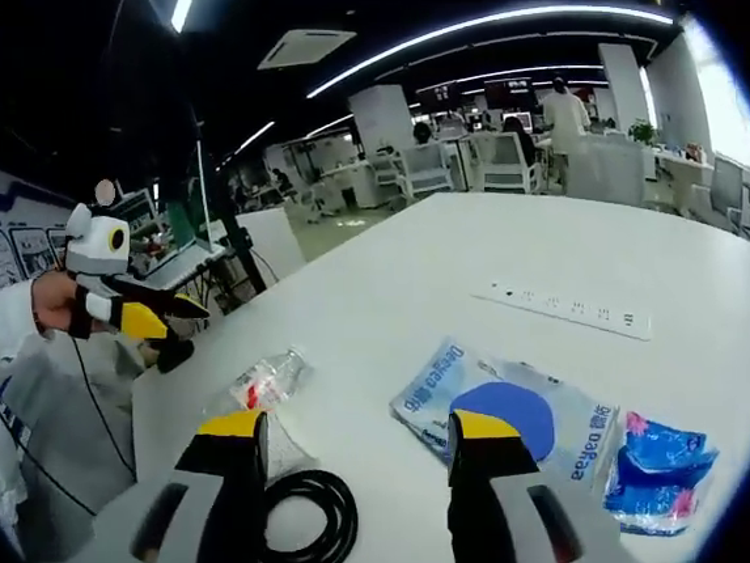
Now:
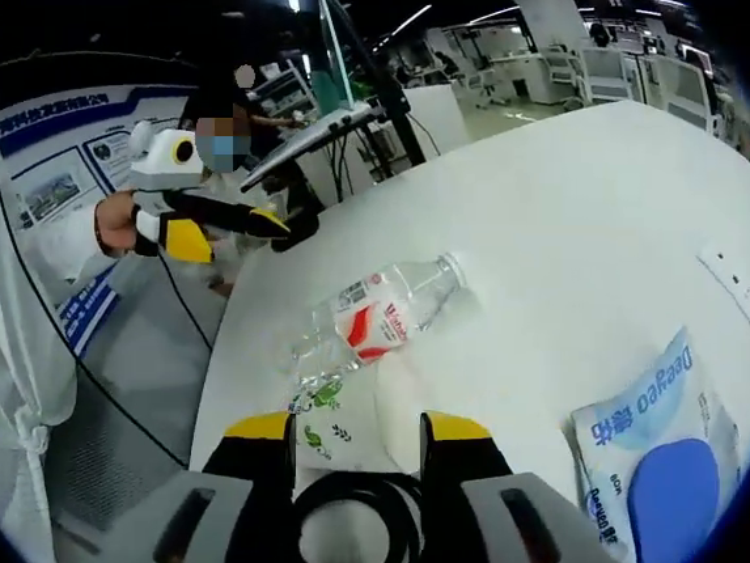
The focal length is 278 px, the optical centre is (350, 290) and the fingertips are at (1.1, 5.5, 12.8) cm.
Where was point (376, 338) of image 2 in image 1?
[263, 402]
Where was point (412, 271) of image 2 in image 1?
[274, 361]
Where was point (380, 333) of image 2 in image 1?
[264, 399]
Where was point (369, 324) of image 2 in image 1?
[257, 393]
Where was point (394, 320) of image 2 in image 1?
[271, 389]
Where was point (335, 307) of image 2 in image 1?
[234, 389]
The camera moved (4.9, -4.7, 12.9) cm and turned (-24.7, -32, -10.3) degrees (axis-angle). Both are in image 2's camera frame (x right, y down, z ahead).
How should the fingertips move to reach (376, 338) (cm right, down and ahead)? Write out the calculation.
In image 1: (263, 402)
Lens distortion: too large to triangulate
Depth ≈ 19.5 cm
Right of the camera = (x − centre x) × depth ÷ focal length = (376 − 350) × 19.5 ÷ 278 = 1.8 cm
Down from the camera = (y − centre y) × depth ÷ focal length = (338 − 290) × 19.5 ÷ 278 = 3.4 cm
From the fingertips = (right, down, depth) − fingertips = (1.8, 3.4, 19.5) − (1.1, 5.5, 12.8) = (0.7, -2.1, 6.7) cm
Between the fingers? no
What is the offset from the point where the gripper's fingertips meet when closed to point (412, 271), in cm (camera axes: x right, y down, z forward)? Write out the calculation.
In image 1: (274, 361)
Lens distortion: too large to triangulate
Depth ≈ 20.5 cm
Right of the camera = (x − centre x) × depth ÷ focal length = (412 − 350) × 20.5 ÷ 278 = 4.6 cm
Down from the camera = (y − centre y) × depth ÷ focal length = (271 − 290) × 20.5 ÷ 278 = -1.4 cm
From the fingertips = (right, down, depth) − fingertips = (4.6, -1.4, 20.5) − (1.1, 5.5, 12.8) = (3.5, -6.9, 7.7) cm
Between the fingers? no
